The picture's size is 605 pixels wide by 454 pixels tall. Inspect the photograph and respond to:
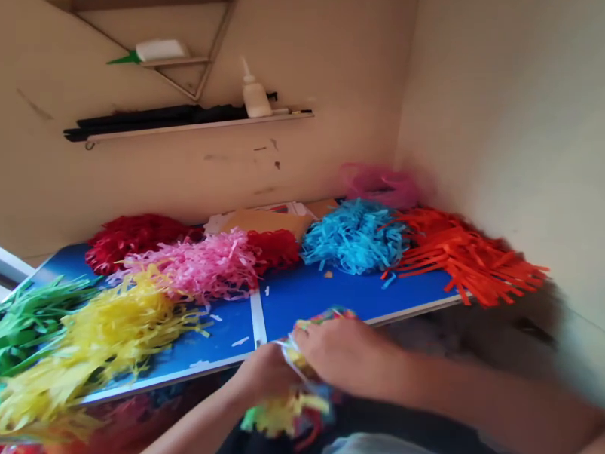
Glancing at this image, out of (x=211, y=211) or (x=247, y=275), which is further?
(x=211, y=211)

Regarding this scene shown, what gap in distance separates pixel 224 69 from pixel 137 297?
2.274 ft

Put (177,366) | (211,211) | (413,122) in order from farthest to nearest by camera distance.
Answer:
(211,211) > (413,122) > (177,366)

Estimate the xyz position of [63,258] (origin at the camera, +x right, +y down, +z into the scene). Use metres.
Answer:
(-0.703, 0.121, 0.736)

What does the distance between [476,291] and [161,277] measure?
685 millimetres

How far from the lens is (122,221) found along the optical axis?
754 mm

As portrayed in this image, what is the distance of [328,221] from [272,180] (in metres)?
0.32

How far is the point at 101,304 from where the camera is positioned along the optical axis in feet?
1.59

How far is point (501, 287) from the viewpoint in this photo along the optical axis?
0.48 m

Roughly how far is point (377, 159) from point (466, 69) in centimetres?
37.1

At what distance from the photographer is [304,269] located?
595 mm

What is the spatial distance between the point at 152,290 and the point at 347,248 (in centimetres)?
44.2

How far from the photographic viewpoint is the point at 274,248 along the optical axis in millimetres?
652

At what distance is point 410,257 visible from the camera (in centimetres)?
55.9

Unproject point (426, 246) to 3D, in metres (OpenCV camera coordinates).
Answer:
(0.303, 0.062, 0.572)

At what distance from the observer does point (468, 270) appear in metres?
0.52

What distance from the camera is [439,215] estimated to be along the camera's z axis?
0.64 m

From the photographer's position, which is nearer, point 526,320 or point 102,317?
point 102,317

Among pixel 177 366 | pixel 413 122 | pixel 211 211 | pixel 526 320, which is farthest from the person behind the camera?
pixel 211 211

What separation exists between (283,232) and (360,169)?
0.36 meters

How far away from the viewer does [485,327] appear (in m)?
0.64

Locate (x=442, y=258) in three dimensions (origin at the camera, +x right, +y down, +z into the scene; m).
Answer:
(0.330, 0.100, 0.554)
